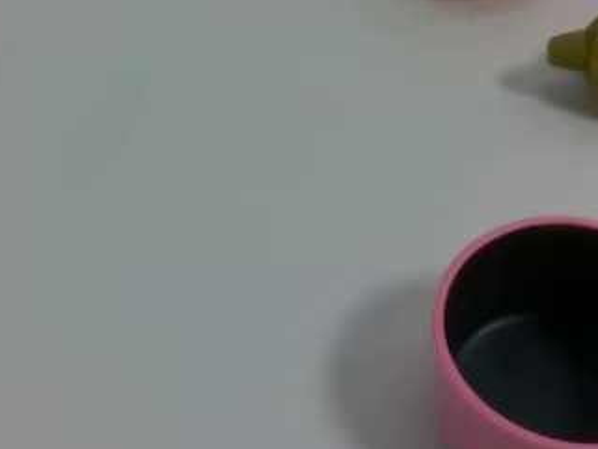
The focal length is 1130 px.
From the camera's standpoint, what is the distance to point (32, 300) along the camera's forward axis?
441mm

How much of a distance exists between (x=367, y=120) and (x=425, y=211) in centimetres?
5.5

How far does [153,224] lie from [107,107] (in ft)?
0.24

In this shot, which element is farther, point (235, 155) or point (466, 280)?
point (235, 155)

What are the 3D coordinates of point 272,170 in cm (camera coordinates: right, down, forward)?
(-1.1, -2.3, 47.8)

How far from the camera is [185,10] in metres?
0.54

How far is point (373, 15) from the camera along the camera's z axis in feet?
1.75

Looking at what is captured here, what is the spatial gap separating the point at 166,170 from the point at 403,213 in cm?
10.2

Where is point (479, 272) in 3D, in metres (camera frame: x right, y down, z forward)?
(0.061, 0.016, 0.391)

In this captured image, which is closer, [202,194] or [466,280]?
[466,280]

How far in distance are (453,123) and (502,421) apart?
0.588 ft

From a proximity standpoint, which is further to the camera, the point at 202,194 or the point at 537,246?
the point at 202,194

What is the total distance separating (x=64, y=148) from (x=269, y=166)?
0.298ft

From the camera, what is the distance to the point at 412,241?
0.45 m

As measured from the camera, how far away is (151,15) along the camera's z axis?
0.54 meters

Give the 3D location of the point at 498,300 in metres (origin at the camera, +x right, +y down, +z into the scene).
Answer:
(0.071, 0.027, 0.411)

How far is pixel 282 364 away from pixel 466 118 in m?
0.14

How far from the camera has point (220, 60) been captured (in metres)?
0.52

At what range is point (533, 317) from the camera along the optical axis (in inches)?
16.55

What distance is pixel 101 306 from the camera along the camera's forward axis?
0.44 m

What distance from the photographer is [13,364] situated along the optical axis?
1.390ft
